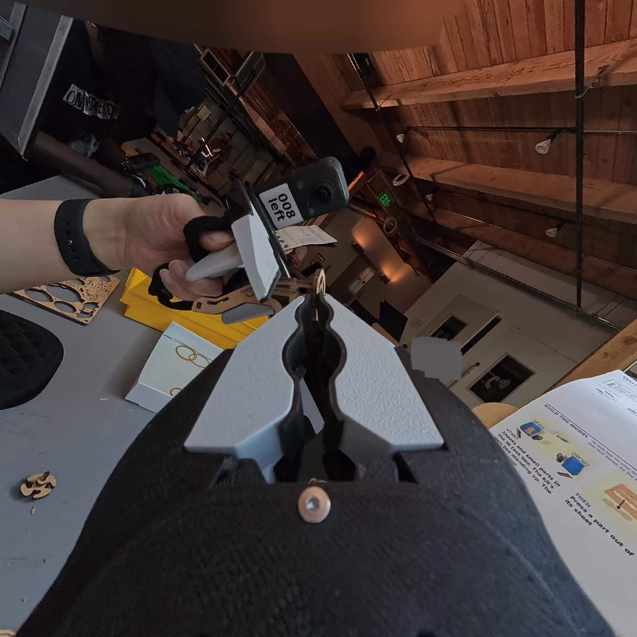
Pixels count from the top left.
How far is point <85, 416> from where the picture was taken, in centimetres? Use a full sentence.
The picture puts point <85, 416> at a depth of 30.0 centimeters.
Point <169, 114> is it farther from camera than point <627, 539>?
Yep
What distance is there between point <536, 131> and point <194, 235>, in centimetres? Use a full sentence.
The direct distance between point <536, 131> and point <194, 235> works out to 374.6 centimeters.
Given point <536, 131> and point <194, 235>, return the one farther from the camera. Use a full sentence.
From the camera's viewpoint, the farther of point <536, 131> and point <194, 235> is point <536, 131>.
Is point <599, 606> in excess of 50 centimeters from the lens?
Nope
